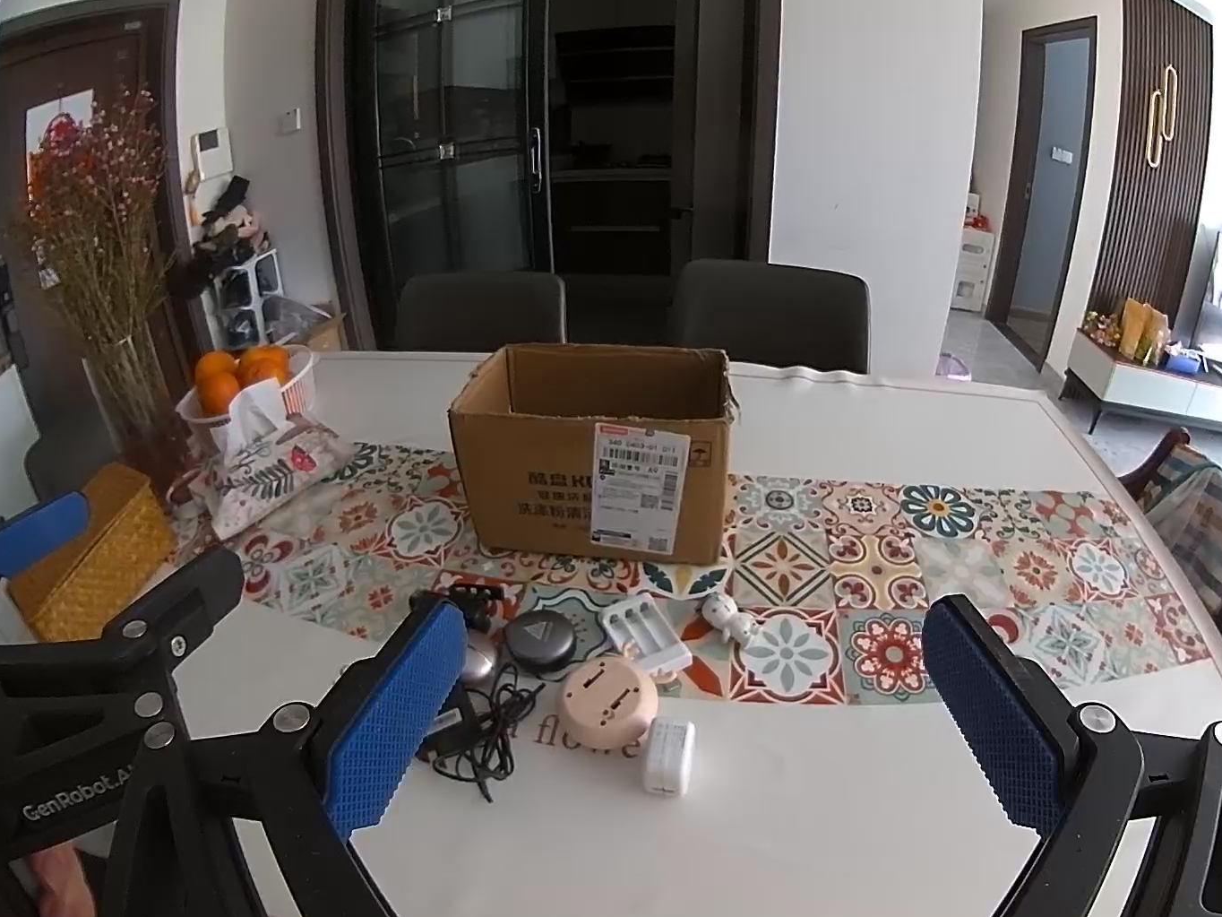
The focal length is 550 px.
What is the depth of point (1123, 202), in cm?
192.5
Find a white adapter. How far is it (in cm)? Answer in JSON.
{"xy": [673, 736], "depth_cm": 31.5}
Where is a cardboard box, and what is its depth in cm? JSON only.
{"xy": [583, 449], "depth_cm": 44.4}
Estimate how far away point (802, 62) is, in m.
1.270
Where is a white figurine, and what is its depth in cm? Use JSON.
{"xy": [737, 627], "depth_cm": 42.6}
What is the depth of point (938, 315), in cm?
165.7
